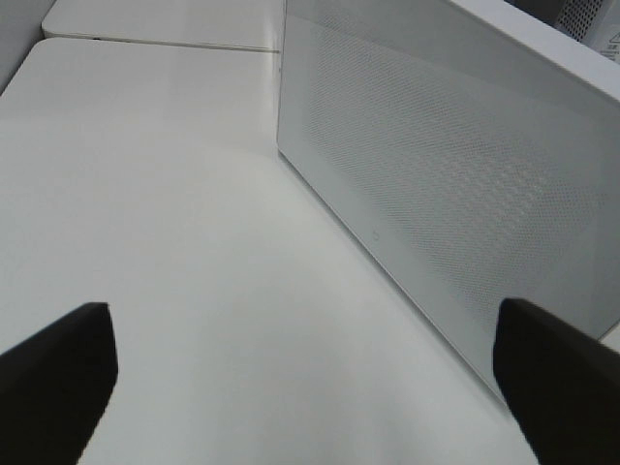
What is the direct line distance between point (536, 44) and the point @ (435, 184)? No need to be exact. 11 centimeters
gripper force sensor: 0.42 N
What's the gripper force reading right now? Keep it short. 0.42 N
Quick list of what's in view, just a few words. white surface, grey speckled panel, two black gripper fingers
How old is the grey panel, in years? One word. unknown
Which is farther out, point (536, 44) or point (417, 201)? point (417, 201)
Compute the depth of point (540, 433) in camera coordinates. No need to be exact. 10 centimeters
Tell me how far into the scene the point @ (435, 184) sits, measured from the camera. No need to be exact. 33 centimeters
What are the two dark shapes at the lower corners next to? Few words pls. the smooth white surface
